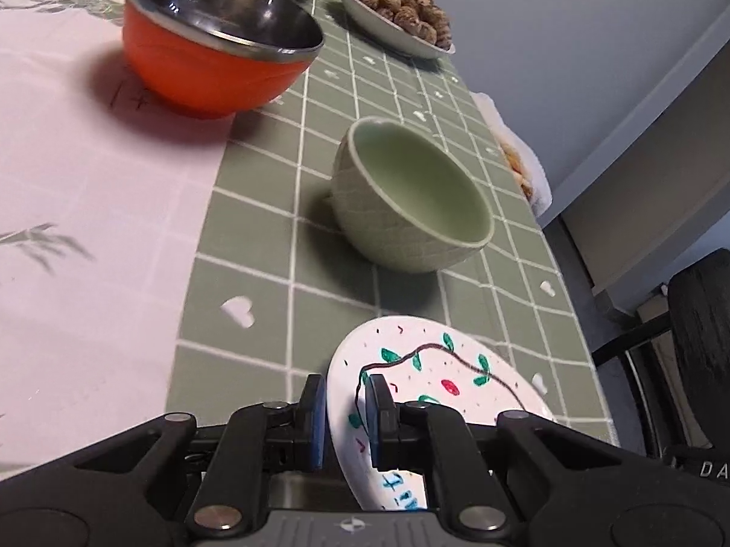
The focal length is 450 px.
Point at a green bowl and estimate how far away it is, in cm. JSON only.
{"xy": [417, 187], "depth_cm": 28.0}
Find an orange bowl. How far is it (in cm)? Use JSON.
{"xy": [213, 41], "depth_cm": 19.1}
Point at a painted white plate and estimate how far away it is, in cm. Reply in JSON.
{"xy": [367, 18], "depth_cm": 49.3}
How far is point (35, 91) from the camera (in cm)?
19.6
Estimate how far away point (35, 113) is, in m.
0.189
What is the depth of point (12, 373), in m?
0.122
